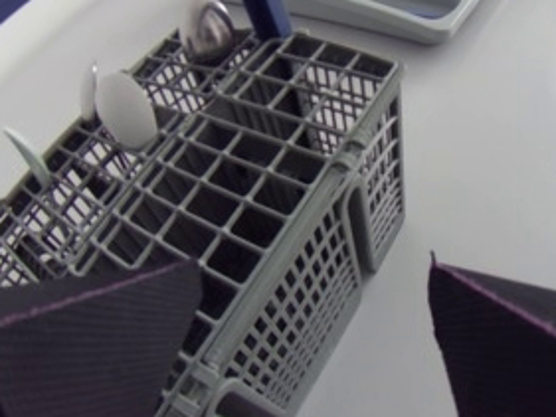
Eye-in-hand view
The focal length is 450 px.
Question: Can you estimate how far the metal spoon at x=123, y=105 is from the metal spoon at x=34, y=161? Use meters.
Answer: 0.056 m

